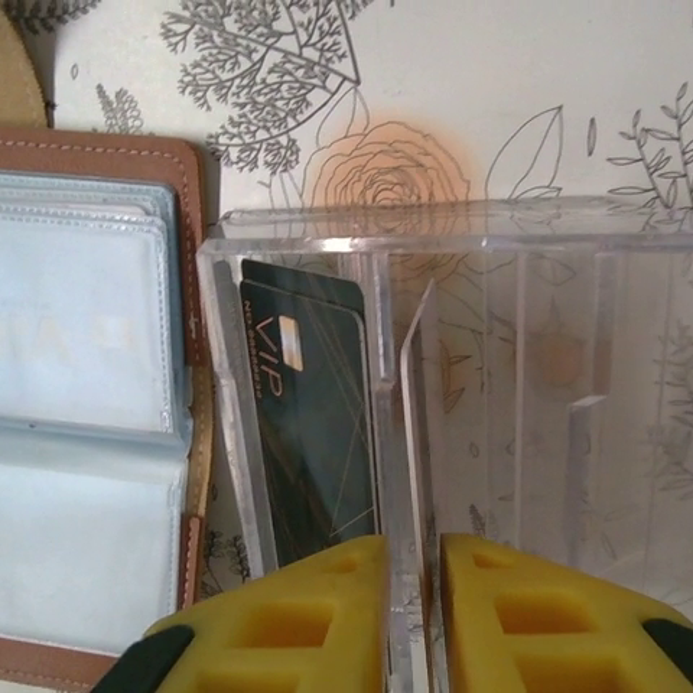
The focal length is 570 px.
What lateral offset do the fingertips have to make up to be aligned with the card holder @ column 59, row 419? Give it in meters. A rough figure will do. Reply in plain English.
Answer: The off-center distance of the card holder @ column 59, row 419 from the gripper centerline is 0.09 m left.
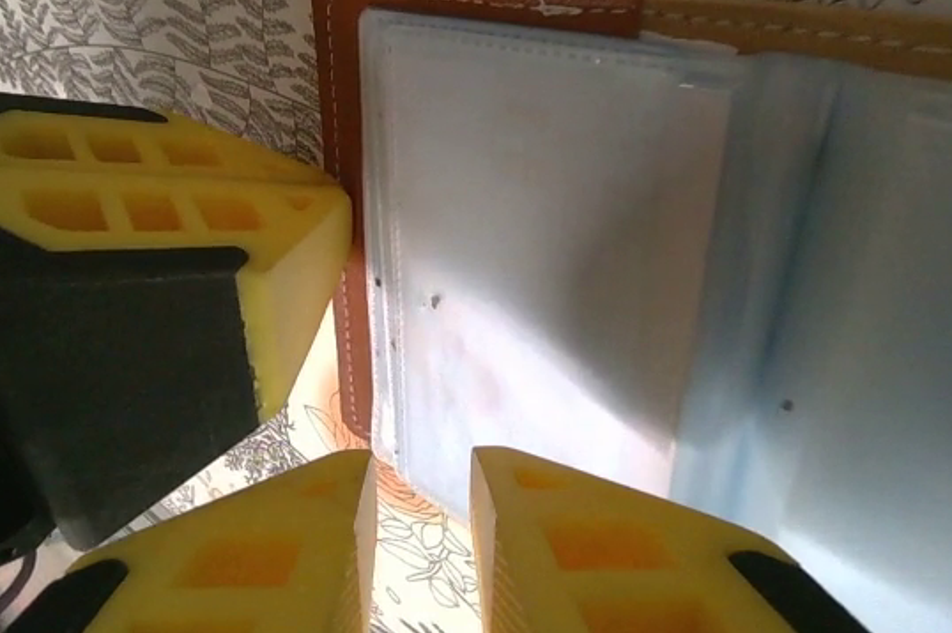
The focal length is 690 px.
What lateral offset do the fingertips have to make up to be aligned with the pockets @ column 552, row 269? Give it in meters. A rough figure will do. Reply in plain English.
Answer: The off-center distance of the pockets @ column 552, row 269 from the gripper centerline is 0.02 m right.
